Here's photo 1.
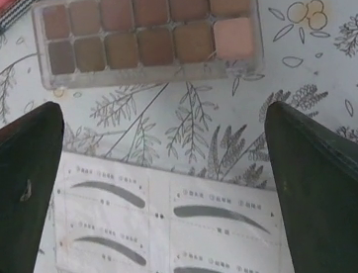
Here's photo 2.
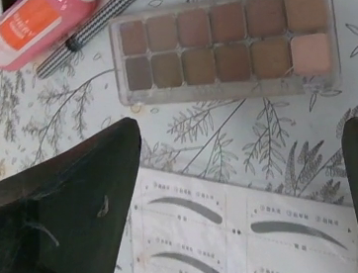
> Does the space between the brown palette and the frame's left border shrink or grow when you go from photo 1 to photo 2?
grow
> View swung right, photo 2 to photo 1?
yes
